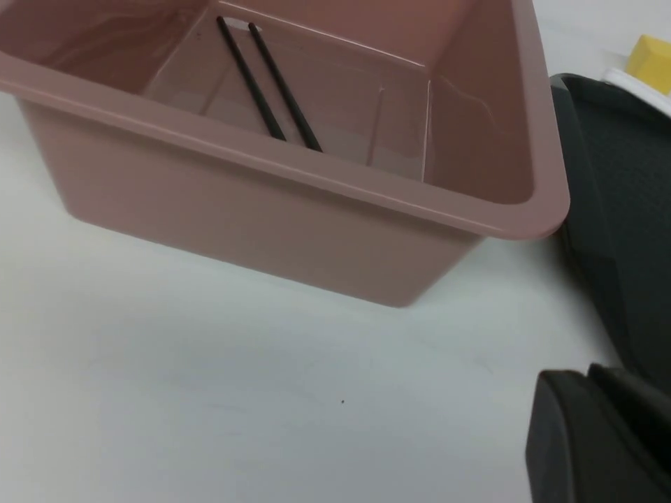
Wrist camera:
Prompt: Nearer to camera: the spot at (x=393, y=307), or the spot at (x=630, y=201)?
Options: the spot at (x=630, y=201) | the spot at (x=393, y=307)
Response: the spot at (x=393, y=307)

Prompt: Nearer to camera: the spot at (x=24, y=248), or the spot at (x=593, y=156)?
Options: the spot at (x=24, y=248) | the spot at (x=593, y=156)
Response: the spot at (x=24, y=248)

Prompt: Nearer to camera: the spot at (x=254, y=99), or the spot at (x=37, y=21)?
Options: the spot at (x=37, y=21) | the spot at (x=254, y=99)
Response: the spot at (x=37, y=21)

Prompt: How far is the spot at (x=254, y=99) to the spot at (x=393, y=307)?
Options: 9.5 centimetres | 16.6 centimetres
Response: 16.6 centimetres

